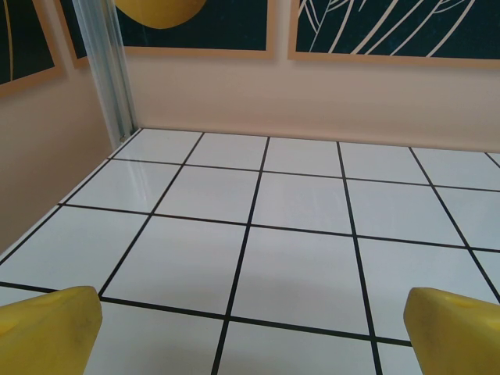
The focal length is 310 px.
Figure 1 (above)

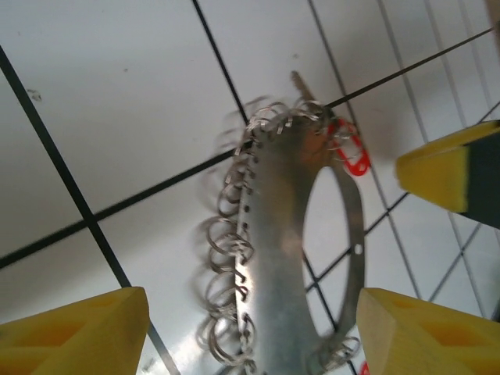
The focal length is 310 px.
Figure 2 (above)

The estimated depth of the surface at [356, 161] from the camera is 0.240 m.
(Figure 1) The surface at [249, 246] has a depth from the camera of 0.275 m.
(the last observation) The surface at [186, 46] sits 0.167 m from the camera.
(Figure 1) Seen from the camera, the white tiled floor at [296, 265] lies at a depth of 0.257 m.
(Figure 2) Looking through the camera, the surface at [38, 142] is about 0.125 m away.
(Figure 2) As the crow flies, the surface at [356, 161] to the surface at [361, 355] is 0.142 m.
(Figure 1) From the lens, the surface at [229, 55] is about 0.448 m away.
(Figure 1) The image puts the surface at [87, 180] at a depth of 0.366 m.
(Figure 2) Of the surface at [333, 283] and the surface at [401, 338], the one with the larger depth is the surface at [333, 283].
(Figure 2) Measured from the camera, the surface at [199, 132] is 0.166 m away.
